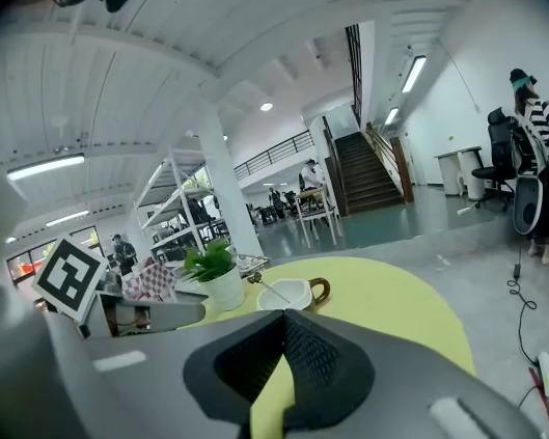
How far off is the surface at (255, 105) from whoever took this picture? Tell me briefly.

Estimated at 6.47 m.

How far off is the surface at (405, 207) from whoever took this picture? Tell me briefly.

Estimated at 2.13 m.

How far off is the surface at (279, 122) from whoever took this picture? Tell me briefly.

Estimated at 6.74 m.

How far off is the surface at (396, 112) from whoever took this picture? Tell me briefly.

Estimated at 2.79 m.

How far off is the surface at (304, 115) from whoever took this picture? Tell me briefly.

Estimated at 6.29 m.

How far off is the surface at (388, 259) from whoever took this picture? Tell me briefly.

Estimated at 1.31 m.

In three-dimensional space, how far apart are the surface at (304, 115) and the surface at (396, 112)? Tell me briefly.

approx 4.33 m

